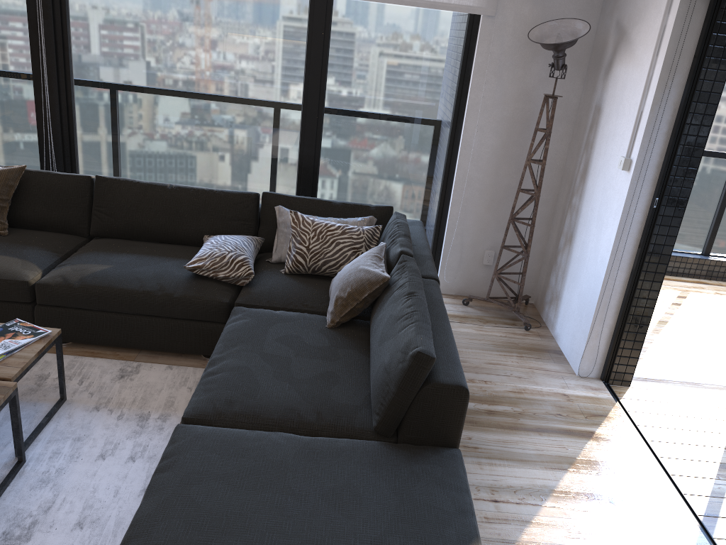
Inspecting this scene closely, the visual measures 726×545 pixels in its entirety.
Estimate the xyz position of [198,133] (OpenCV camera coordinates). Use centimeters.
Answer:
(-106, -96, 405)

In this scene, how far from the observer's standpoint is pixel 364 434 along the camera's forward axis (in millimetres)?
2215

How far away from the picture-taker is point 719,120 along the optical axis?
35.6 m

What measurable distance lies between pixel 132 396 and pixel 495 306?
8.02 ft

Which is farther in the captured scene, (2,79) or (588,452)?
(2,79)

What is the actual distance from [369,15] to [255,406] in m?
2.59

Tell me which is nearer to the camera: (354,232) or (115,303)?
(115,303)

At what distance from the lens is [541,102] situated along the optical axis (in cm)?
389

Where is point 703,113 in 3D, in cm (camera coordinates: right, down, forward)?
(160, -79, 295)

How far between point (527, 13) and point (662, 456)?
255cm

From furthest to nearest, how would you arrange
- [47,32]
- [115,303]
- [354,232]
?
1. [47,32]
2. [354,232]
3. [115,303]

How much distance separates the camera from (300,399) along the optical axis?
2.31m

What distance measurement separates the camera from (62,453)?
244cm

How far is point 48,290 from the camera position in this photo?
3.05 metres

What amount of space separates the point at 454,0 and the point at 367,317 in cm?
197

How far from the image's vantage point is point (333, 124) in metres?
4.03

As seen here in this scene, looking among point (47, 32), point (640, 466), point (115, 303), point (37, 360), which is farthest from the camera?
point (47, 32)

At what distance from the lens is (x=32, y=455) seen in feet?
7.90

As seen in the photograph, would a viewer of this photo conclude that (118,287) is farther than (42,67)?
No

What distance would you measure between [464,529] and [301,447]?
582mm

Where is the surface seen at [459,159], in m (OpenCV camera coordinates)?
(0.61, -0.79, 4.02)

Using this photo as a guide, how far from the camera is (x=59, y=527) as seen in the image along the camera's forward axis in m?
2.10

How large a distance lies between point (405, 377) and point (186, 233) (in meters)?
2.01
